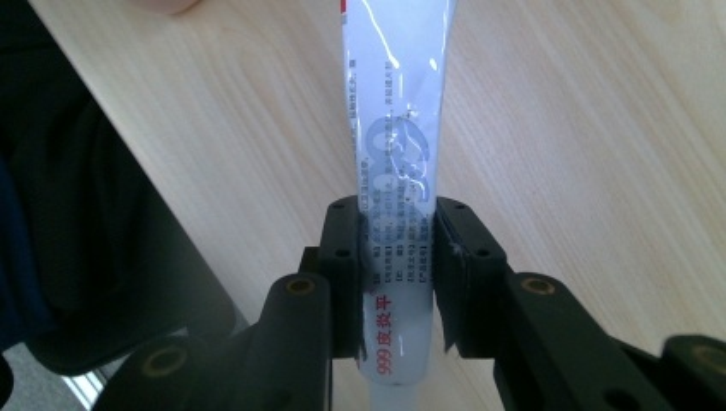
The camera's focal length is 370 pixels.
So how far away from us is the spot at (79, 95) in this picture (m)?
roughly 0.250 metres
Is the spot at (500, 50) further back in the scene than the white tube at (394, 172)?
yep
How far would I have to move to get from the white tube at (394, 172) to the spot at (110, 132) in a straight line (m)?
roughly 0.240 metres
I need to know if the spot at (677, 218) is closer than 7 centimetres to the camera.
nope
